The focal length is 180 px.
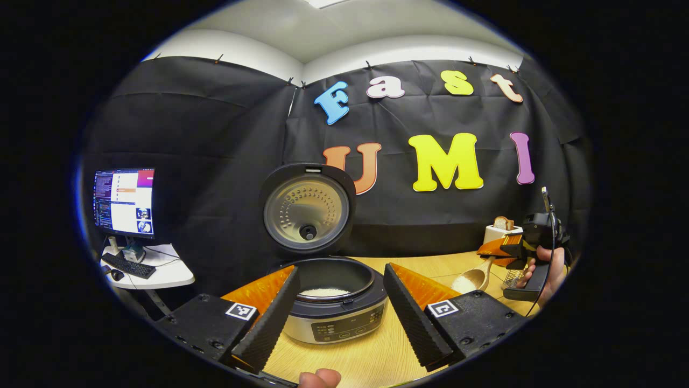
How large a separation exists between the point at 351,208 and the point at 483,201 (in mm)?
590

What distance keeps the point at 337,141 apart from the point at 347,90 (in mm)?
400

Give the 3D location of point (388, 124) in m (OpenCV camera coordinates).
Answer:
(0.214, -0.384, 0.731)

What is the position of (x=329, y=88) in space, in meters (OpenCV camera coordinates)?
(-0.089, -0.781, 0.896)

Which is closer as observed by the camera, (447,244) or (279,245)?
(279,245)

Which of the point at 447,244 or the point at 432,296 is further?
the point at 447,244

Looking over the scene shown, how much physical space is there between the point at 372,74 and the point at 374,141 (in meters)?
0.548

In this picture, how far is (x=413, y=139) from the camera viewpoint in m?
0.665

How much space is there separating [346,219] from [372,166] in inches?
17.17

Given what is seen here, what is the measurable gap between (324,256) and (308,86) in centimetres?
123.5

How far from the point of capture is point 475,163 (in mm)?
550

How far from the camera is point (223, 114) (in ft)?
2.112

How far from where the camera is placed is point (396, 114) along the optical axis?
2.309 ft

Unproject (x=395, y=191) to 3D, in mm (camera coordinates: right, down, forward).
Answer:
(223, -22, 701)

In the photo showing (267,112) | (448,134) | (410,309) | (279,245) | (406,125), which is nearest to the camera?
(410,309)

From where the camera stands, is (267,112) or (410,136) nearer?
(410,136)

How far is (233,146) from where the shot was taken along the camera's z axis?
744 mm

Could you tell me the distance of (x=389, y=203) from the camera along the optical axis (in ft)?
2.323

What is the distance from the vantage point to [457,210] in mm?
594

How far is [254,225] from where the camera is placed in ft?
2.665

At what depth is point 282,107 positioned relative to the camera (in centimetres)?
94.5

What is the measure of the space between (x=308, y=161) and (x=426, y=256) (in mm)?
803

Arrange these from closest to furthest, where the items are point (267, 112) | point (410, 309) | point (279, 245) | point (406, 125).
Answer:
point (410, 309) → point (279, 245) → point (406, 125) → point (267, 112)
